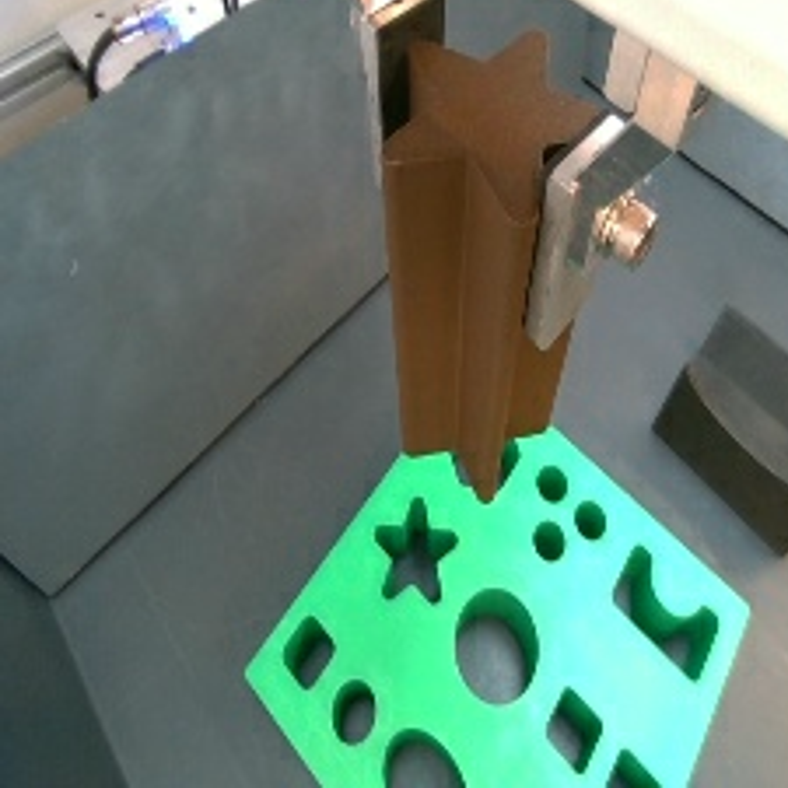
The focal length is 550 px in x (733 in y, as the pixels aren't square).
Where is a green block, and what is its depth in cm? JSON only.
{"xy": [365, 579], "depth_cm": 36.1}
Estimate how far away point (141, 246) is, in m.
0.410
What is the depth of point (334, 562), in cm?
36.6
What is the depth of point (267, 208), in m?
0.458
